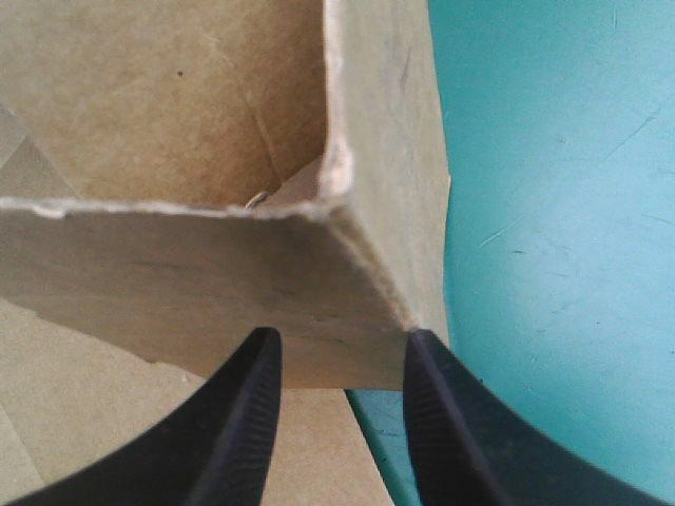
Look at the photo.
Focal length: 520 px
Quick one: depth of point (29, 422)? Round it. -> 32 centimeters
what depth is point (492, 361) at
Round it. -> 23 centimeters
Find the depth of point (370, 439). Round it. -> 24 centimeters
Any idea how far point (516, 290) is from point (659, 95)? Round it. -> 11 centimeters
